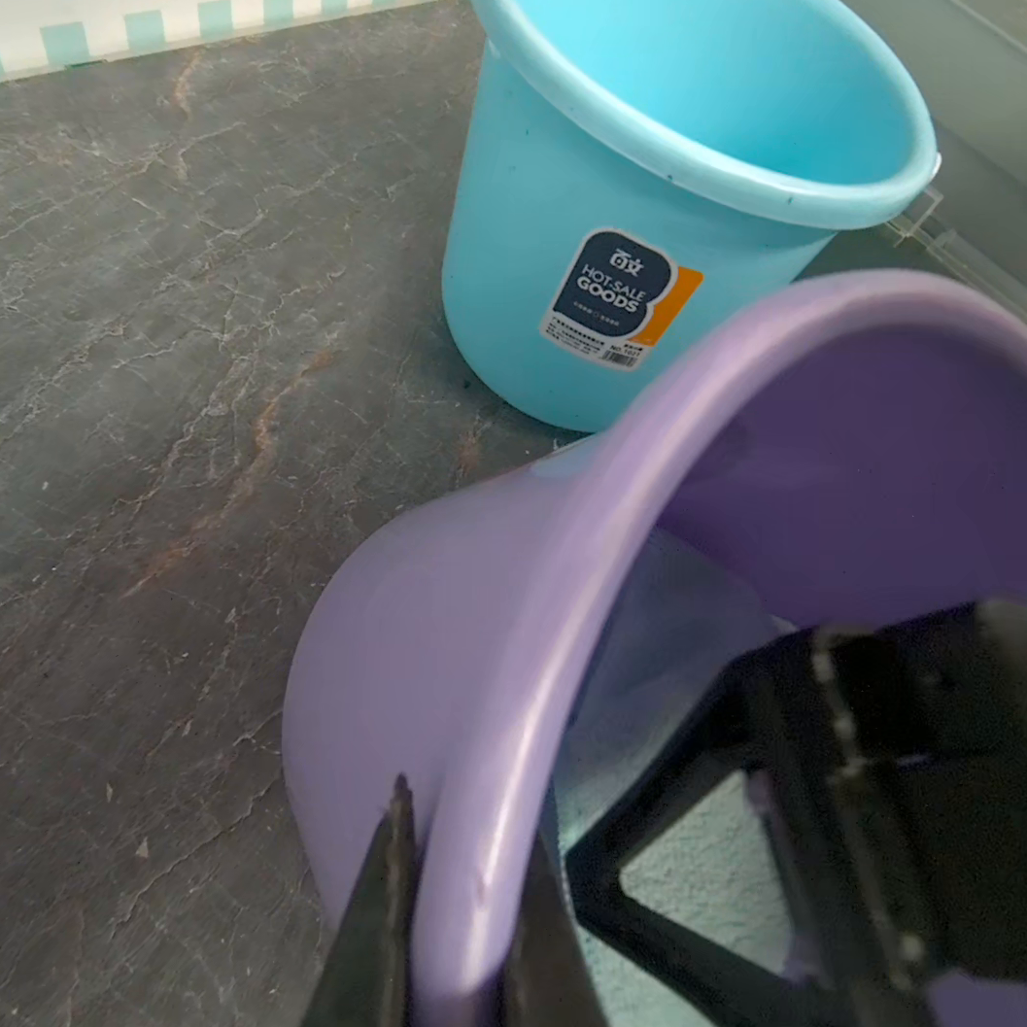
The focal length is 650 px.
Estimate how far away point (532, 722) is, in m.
0.07
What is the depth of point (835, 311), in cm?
9.3
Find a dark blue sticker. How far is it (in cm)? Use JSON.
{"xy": [617, 283], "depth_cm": 28.5}
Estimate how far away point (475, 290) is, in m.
0.35
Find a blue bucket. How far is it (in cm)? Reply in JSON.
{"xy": [643, 145], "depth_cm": 22.3}
